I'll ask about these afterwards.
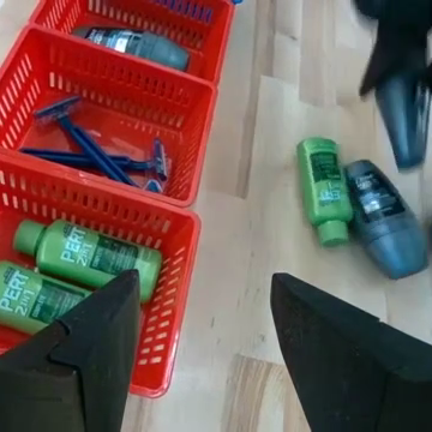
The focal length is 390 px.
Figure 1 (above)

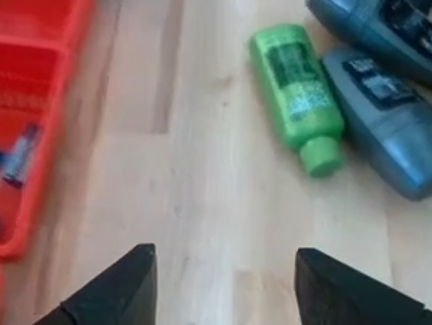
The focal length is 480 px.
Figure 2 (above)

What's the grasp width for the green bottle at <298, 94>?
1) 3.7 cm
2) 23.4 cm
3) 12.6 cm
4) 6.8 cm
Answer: 1) 3.7 cm
